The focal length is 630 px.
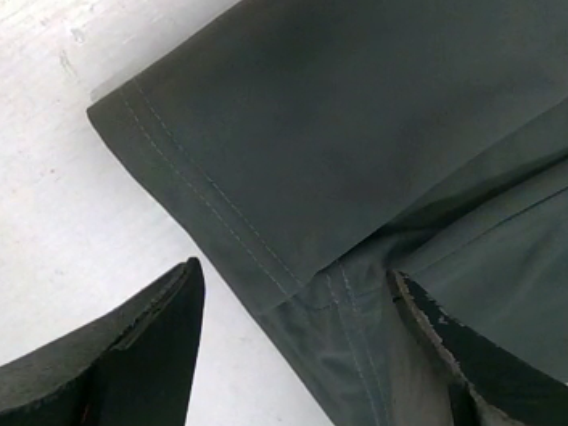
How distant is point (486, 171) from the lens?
0.240 m

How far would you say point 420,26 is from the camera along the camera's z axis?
0.216 meters

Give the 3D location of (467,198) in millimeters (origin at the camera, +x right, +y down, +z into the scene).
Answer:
(72, -6, 242)

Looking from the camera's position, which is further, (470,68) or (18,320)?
(18,320)

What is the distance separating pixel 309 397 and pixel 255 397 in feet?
0.081

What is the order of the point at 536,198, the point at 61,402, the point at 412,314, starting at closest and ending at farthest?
1. the point at 61,402
2. the point at 412,314
3. the point at 536,198

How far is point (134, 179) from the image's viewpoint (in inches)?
9.23

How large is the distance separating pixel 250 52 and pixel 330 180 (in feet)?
0.177

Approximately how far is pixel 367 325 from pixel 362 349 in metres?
0.012

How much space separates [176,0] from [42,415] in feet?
0.556

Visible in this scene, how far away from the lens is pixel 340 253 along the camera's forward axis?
0.237 m

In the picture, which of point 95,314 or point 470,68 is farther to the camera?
point 95,314

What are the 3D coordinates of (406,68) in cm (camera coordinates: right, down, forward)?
(4.4, -5.1, 22.1)

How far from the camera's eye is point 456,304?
0.258 metres

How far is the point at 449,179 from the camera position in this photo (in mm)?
239

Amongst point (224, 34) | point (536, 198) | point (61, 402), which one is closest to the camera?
point (61, 402)

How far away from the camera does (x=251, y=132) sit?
0.222m

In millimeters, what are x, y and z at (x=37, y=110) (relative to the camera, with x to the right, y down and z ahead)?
(-85, -36, 221)

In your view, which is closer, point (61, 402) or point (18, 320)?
point (61, 402)

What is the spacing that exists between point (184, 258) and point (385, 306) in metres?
0.081

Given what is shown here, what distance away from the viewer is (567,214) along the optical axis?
0.242 m

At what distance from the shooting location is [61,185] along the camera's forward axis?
233 millimetres

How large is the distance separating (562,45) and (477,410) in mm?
189
